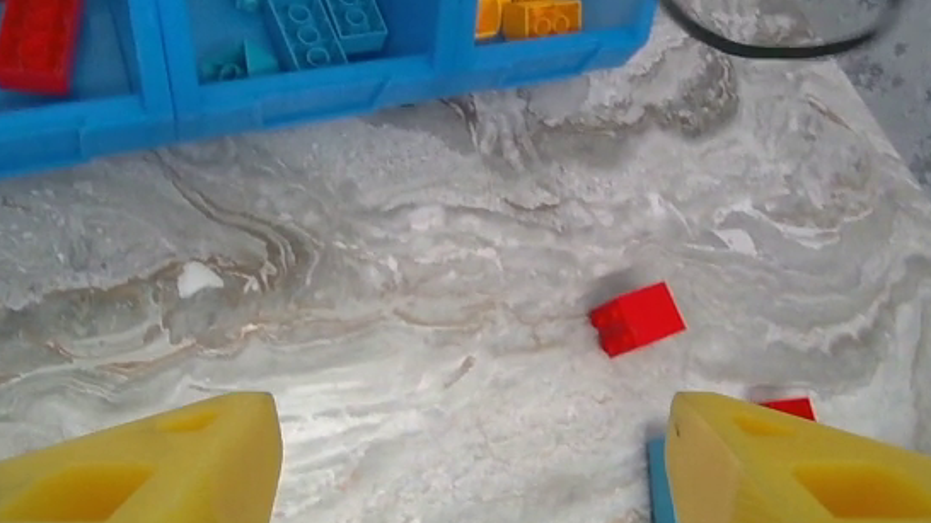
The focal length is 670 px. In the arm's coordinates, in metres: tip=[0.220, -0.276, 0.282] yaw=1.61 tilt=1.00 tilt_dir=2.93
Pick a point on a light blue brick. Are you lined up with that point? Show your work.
Light blue brick: pixel (306, 40)
Going straight down, the gripper lands at: (268, 510)
Gap right in the picture ≈ -0.018 m (measured parallel to the ground, though from here the point appears right of the landing spot)
Gap up in the picture ≈ 0.257 m
Picture right, in the arm's axes = (cos(yaw), sin(yaw)) = (cos(1.61), sin(1.61)) = (-0.039, 0.999)
Picture up, in the arm's axes = (-sin(yaw), cos(yaw)) = (-0.999, -0.039)
Move = gap right * picture right + gap up * picture up = -0.018 * (-0.039, 0.999) + 0.257 * (-0.999, -0.039) = (-0.256, -0.028) m
New position = tip + move = (0.220, -0.276) + (-0.256, -0.028) = (-0.036, -0.304) m
Distance to move = sqrt((-0.256)^2 + (-0.028)^2) = 0.258 m
Lined up (within 0.02 m)? 0.258 >= 0.02, so no
